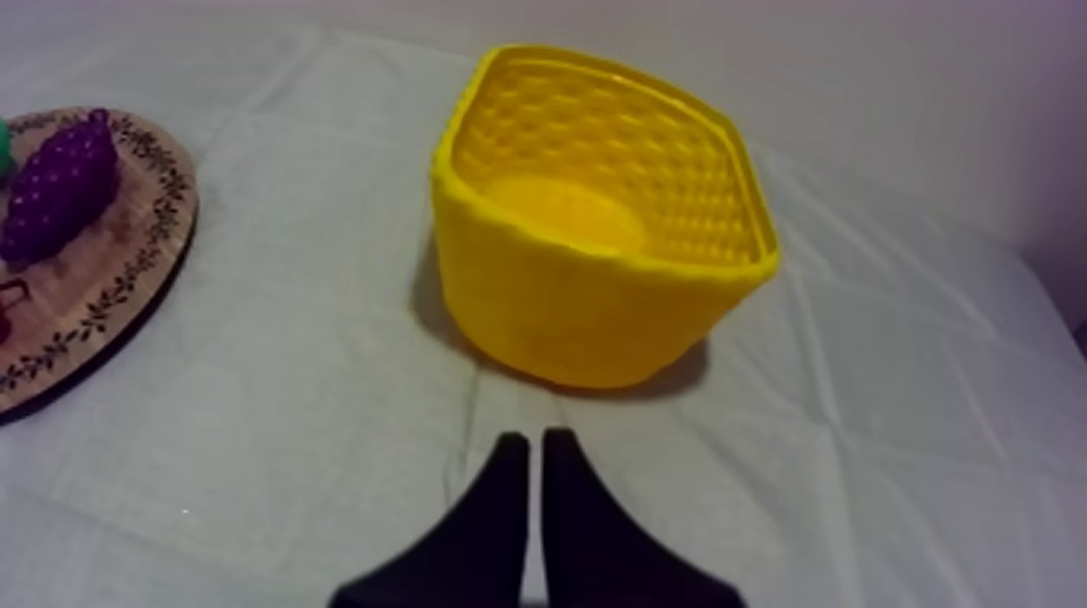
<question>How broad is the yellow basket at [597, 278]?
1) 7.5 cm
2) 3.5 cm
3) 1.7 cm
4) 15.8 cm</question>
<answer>4</answer>
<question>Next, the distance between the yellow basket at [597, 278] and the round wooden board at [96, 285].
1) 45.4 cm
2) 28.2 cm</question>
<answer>2</answer>
